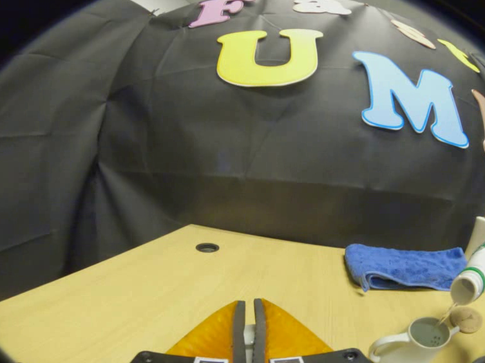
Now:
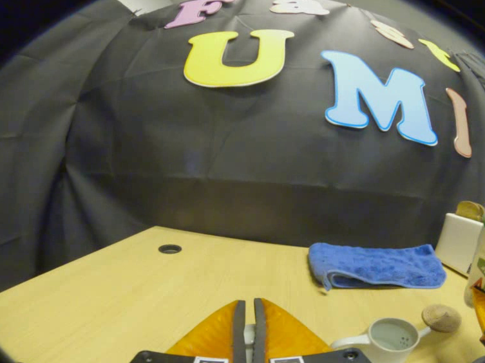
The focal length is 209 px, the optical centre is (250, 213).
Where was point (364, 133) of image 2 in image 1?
[400, 135]
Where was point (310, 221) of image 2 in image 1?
[348, 222]
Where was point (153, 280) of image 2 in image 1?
[192, 279]
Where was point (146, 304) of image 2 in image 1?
[186, 303]
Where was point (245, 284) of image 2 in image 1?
[283, 284]
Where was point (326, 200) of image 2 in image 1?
[363, 201]
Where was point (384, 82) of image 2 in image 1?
[416, 84]
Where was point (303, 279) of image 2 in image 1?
[340, 279]
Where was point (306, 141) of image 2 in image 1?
[344, 142]
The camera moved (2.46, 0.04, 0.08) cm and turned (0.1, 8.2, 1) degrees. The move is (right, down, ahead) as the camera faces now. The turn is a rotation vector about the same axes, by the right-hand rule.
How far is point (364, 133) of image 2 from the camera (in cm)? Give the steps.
Match in image 1: (400, 135)
Lens distortion: too large to triangulate
Estimated depth ~ 49.9 cm
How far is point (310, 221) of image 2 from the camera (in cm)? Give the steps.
Match in image 1: (348, 222)
Lens distortion: too large to triangulate
Estimated depth ~ 59.5 cm
